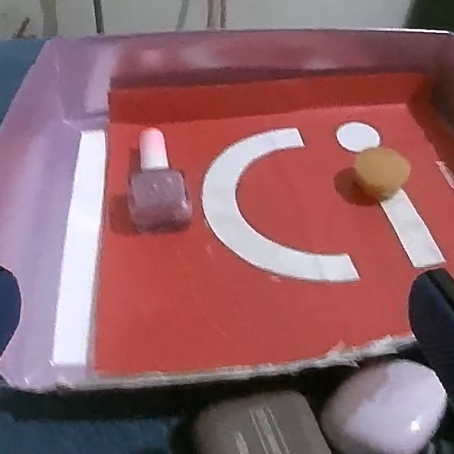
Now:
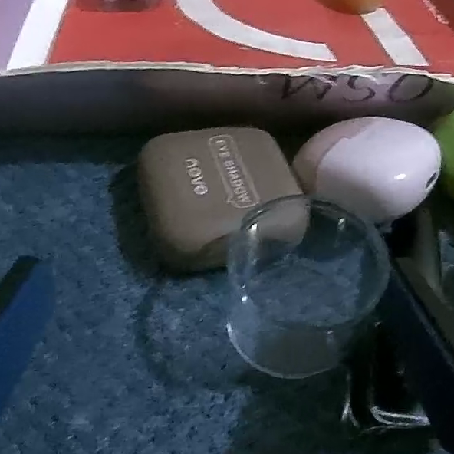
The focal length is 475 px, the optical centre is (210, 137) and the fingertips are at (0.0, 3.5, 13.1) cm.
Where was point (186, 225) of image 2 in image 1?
out of view
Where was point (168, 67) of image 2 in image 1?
[214, 377]
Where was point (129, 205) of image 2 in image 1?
out of view
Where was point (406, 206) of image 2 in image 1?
[416, 449]
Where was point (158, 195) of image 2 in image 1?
out of view
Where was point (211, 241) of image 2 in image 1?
out of view
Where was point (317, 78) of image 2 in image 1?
[342, 361]
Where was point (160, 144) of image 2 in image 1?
[210, 416]
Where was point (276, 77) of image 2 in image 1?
[307, 367]
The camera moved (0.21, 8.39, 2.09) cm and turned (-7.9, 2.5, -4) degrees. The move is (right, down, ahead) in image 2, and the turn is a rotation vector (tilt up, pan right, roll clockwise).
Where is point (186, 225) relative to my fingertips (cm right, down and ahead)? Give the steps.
Same point in image 1: out of view, so can't triangulate
Depth: about 13.3 cm
Right of the camera = (x - centre x) * depth / focal length = (186 - 210) * 13.3 / 475 = -0.7 cm
Down from the camera = (y - centre y) * depth / focal length = (225 - 137) * 13.3 / 475 = 2.5 cm
Offset = (right, down, depth) - fingertips = (-0.7, 2.5, 13.3) - (0.0, 3.5, 13.1) = (-0.7, -1.0, 0.2) cm
Between the fingers? maybe
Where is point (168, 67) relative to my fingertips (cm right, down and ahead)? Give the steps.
Same point in image 1: (214, 377)
Lens distortion: too large to triangulate
Depth: about 14.0 cm
Right of the camera = (x - centre x) * depth / focal length = (168 - 210) * 14.0 / 475 = -1.2 cm
Down from the camera = (y - centre y) * depth / focal length = (67 - 137) * 14.0 / 475 = -2.1 cm
Offset = (right, down, depth) - fingertips = (-1.2, -2.1, 14.0) - (0.0, 3.5, 13.1) = (-1.2, -5.6, 0.9) cm
Between the fingers? no
